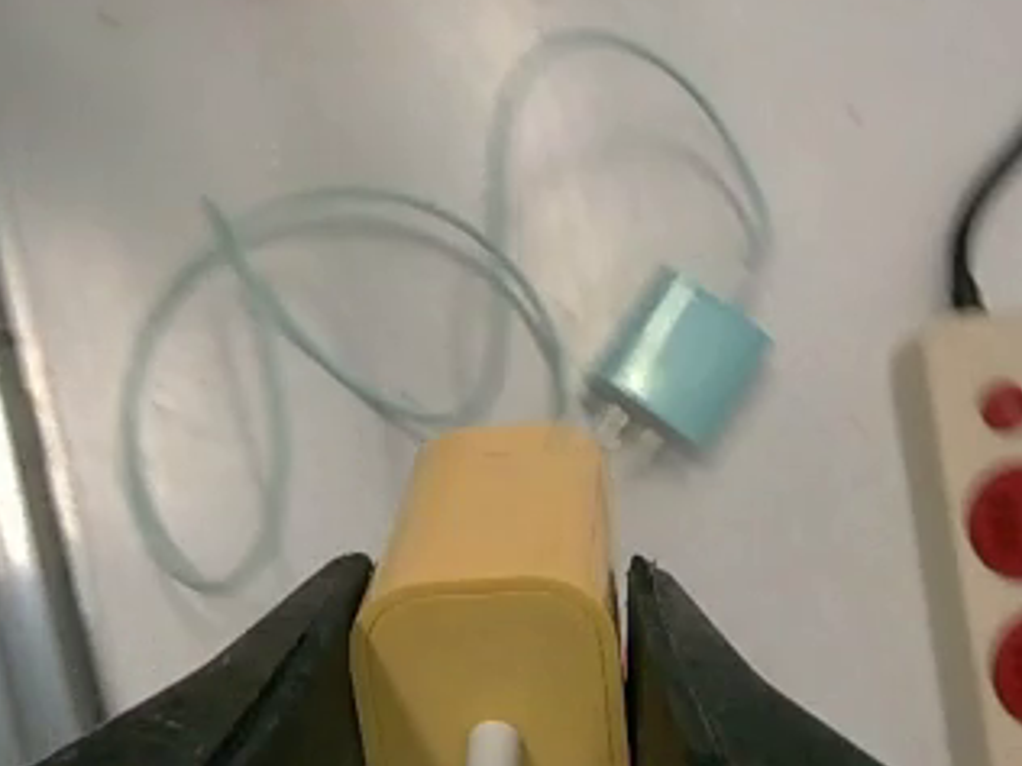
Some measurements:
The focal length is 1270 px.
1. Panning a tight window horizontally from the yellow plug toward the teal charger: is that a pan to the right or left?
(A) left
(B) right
(B) right
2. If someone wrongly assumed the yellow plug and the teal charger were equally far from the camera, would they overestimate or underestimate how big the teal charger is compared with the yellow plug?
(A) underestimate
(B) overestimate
(A) underestimate
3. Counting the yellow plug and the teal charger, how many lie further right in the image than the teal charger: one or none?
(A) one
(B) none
(B) none
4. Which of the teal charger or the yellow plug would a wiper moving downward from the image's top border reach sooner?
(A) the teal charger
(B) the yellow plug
(A) the teal charger
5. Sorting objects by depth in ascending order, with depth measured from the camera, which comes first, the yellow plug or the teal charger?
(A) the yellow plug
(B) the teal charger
(A) the yellow plug
